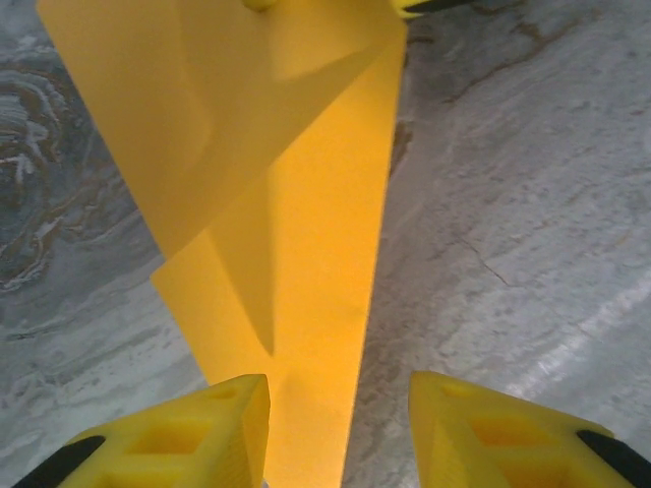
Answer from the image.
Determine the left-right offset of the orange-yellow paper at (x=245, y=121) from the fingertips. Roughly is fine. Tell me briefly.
Roughly 28mm left for the orange-yellow paper at (x=245, y=121).
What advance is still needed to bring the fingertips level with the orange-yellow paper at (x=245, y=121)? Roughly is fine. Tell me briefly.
Approx. 56mm.
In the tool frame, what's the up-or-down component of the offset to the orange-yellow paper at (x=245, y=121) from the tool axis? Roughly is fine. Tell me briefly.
The orange-yellow paper at (x=245, y=121) is 53mm up.
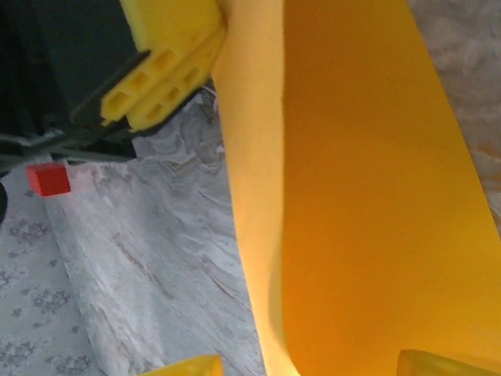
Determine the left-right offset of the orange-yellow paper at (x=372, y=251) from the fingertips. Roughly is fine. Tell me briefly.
Roughly 21mm right for the orange-yellow paper.
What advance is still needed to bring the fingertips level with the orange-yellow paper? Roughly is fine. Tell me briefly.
Approx. 46mm.
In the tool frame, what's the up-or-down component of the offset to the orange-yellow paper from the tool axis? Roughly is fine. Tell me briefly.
The orange-yellow paper is 7mm up.
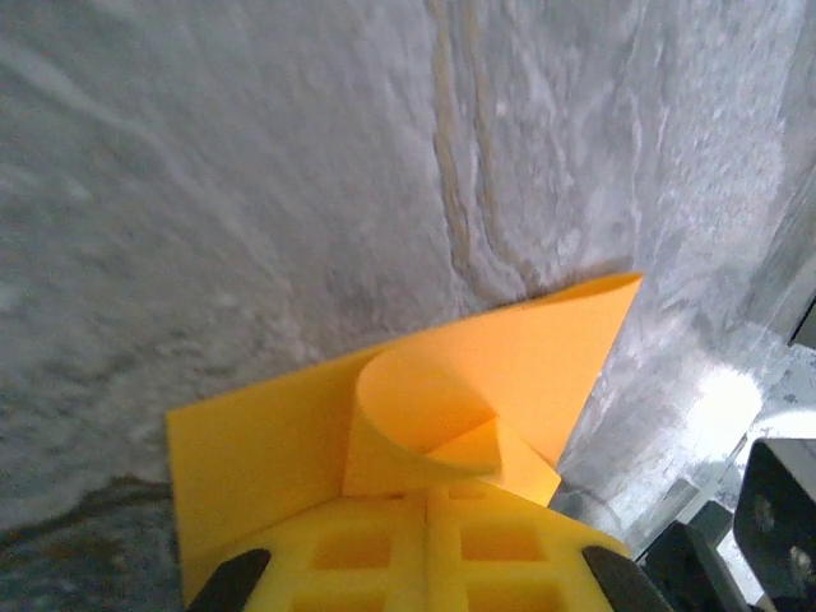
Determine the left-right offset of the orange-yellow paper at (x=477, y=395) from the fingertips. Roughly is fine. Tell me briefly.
Roughly 10mm right for the orange-yellow paper.
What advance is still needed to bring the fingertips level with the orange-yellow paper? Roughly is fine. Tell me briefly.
Approx. 6mm.
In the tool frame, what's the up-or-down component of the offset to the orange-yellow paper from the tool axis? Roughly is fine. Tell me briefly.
The orange-yellow paper is 18mm up.
